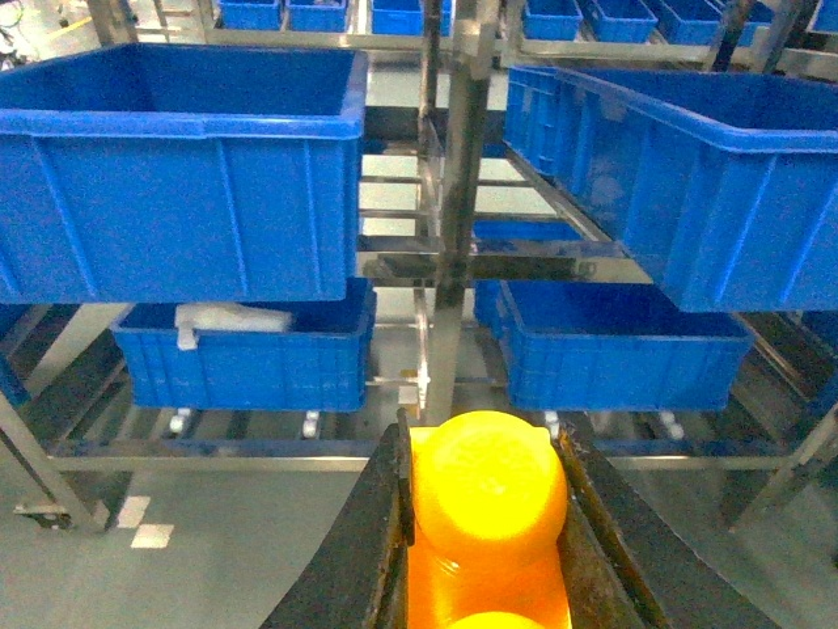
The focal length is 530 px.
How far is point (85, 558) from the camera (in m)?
1.01
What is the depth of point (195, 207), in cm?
43.2
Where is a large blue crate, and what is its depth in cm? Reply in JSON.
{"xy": [185, 172], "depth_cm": 41.3}
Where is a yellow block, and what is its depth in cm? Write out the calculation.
Position in the image: (486, 503)
Edge pixels: (414, 519), (564, 519)
Apparent size = 564 − 414 = 150 px
True size ≈ 2.5 cm
Distance = focal length × true size / apparent size = 530 × 2.5 / 150 = 8.8 cm
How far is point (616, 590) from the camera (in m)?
0.07
